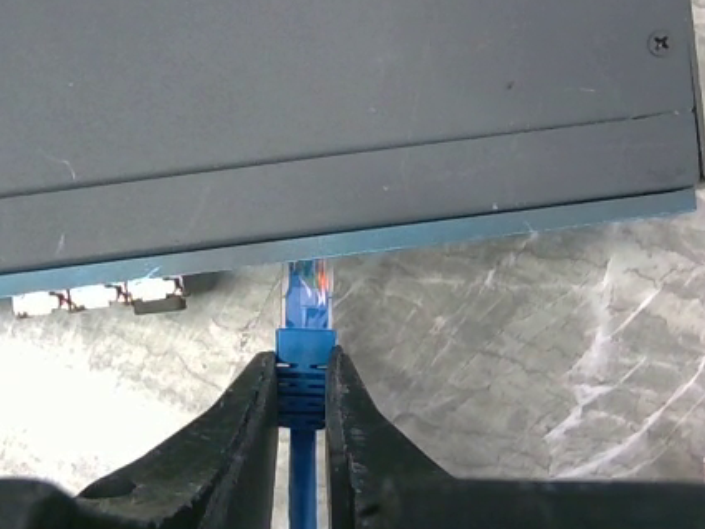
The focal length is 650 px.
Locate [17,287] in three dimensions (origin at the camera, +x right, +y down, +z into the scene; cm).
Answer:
(-6.9, 0.5, 13.0)

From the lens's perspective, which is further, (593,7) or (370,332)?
(370,332)

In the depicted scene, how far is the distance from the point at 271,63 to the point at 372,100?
2.2 cm

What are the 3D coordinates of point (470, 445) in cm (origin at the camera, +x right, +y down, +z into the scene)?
(3.2, 5.0, 18.0)

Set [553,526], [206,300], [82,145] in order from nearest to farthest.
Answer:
1. [553,526]
2. [82,145]
3. [206,300]

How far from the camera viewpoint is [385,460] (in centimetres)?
8.5

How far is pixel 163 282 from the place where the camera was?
0.14m

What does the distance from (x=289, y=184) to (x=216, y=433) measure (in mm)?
57

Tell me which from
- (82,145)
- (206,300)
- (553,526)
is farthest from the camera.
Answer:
(206,300)

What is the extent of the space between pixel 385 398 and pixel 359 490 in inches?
4.24

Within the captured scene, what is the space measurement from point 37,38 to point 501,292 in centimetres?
12.8

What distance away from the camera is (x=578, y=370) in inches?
7.14

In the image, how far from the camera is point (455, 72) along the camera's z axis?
0.446ft

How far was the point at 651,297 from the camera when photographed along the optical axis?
18.2cm

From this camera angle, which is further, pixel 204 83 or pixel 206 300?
pixel 206 300

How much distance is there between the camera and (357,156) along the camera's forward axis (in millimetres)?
134

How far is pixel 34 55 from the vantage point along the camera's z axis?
0.427 feet

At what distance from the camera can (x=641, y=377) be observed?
0.598ft

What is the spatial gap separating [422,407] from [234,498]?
0.356 feet

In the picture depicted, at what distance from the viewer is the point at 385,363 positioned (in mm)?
179

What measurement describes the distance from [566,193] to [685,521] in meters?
0.11

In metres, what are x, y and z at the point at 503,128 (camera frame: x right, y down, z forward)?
(0.031, -0.028, 0.136)
